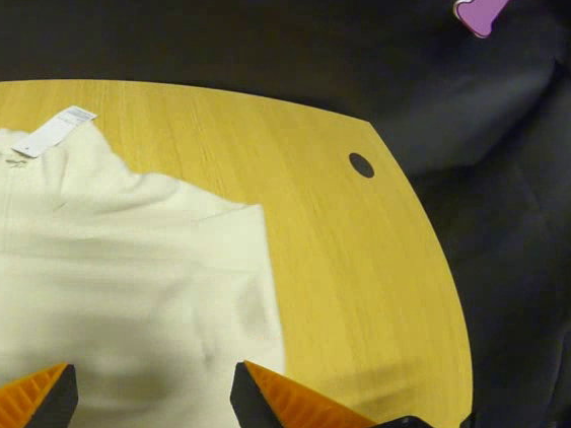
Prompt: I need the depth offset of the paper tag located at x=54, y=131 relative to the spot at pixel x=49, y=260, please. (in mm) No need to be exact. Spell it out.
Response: Fifty-three millimetres

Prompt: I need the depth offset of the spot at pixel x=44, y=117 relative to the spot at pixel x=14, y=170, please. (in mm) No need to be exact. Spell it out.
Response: Forty-nine millimetres

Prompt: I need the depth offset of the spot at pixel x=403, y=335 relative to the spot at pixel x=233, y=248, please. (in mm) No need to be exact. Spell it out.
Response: Seventy-four millimetres

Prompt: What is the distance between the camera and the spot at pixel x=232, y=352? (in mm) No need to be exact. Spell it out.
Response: Two hundred eighteen millimetres

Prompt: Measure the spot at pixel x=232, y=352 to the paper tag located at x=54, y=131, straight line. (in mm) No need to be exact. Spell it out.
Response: Two hundred sixty-six millimetres

